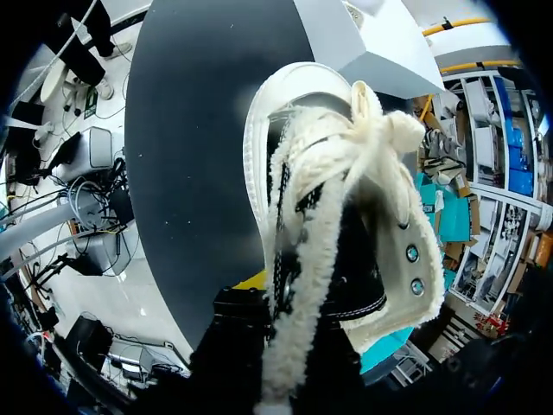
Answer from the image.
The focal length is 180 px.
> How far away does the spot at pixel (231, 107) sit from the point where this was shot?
260 millimeters
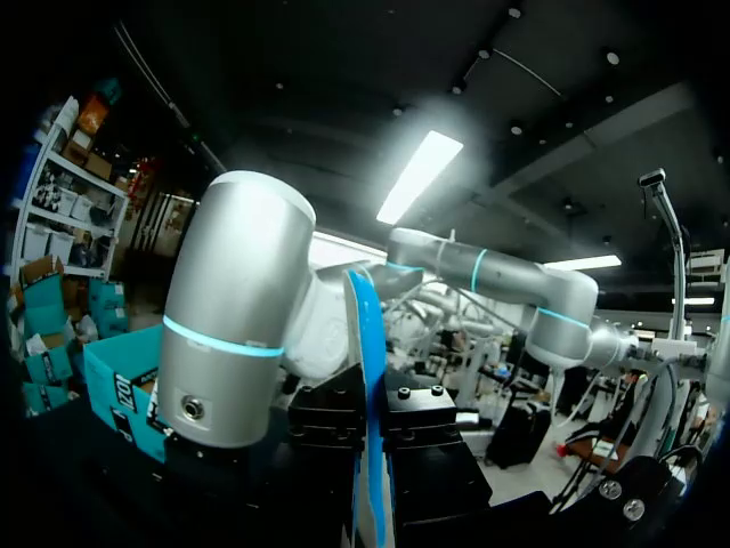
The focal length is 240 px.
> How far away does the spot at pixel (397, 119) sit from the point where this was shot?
1995 millimeters
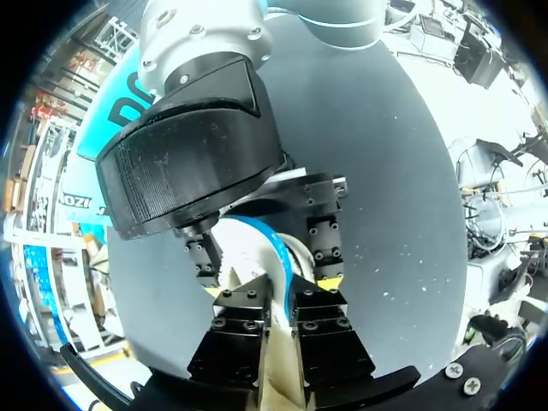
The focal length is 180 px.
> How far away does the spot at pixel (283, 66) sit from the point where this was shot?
200 millimeters
